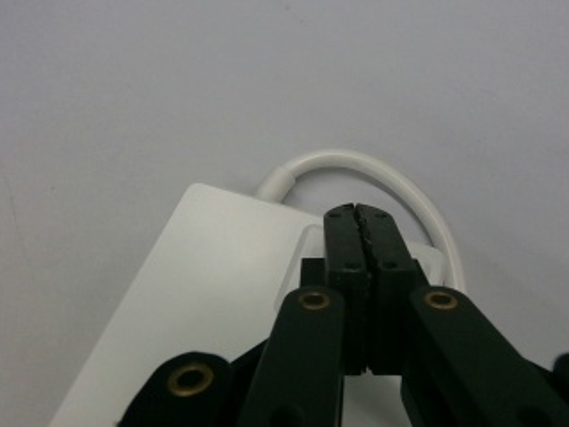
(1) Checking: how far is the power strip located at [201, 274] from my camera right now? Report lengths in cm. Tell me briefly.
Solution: Its depth is about 11 centimeters.
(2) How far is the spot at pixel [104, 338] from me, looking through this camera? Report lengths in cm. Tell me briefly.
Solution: Close to 11 centimeters.
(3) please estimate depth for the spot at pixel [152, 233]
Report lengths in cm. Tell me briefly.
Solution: 15 centimeters from the camera.
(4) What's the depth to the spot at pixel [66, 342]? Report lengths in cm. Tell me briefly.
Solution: It's roughly 13 centimeters from the lens.
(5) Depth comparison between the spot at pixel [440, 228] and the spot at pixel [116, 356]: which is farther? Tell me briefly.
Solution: The spot at pixel [440, 228] is farther.
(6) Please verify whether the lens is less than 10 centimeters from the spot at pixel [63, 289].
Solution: Nope.
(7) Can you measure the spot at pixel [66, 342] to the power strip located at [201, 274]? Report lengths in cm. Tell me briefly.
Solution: My estimate is 6 centimeters.
